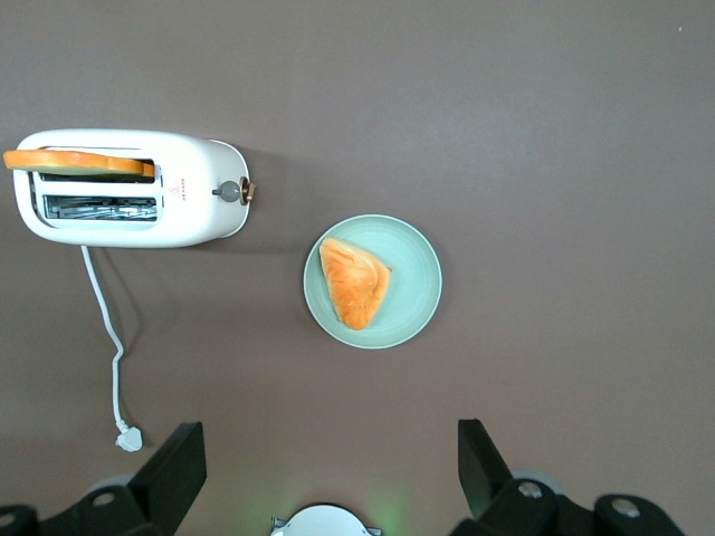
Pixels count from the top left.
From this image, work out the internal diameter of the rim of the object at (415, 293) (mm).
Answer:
181
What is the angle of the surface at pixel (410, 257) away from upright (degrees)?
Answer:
86
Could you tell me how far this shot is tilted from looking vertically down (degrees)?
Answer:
10
